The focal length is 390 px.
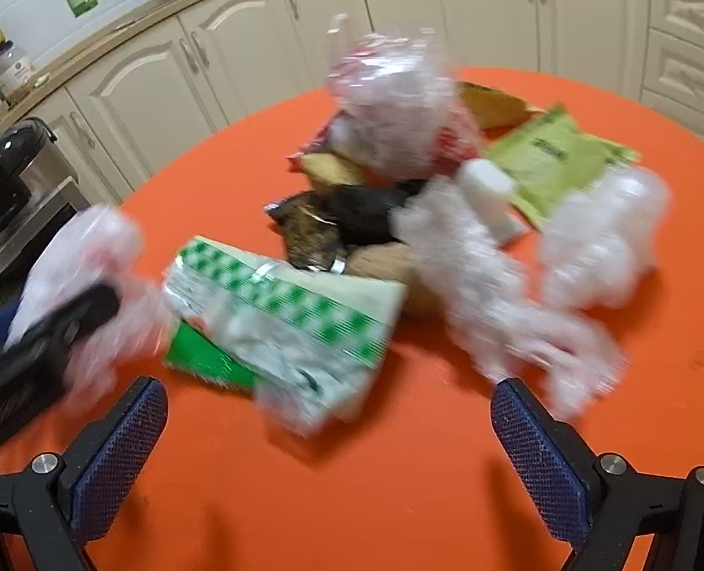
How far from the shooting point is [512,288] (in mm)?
138

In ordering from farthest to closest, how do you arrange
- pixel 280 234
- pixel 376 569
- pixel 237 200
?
1. pixel 237 200
2. pixel 280 234
3. pixel 376 569

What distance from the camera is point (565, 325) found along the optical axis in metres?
0.13

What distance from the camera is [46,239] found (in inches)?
19.85

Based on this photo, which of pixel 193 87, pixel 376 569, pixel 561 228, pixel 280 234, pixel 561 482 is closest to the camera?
pixel 561 482

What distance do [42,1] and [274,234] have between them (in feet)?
5.82

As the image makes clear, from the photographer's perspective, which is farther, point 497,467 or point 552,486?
point 497,467

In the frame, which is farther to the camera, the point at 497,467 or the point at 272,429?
the point at 272,429

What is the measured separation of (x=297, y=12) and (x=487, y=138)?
57.22 inches

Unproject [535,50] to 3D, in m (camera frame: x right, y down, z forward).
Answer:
(0.694, -0.851, 1.124)

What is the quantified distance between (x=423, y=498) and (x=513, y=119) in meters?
0.23

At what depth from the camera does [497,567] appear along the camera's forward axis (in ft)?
0.33

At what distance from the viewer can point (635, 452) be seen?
0.11m

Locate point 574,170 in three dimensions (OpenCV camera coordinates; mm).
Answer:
(126, -63, 185)

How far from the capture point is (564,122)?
19.7cm

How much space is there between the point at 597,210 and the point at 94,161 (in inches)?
51.26

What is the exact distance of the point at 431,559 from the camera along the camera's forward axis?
10.9 centimetres

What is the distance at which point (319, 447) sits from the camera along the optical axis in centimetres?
14.3

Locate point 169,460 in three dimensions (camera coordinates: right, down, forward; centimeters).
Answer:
(-8.0, 8.0, 14.8)

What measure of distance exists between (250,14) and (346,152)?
1.34 m

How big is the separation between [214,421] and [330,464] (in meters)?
0.06

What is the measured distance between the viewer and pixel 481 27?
3.938 feet

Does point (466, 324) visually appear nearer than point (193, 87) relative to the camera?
Yes
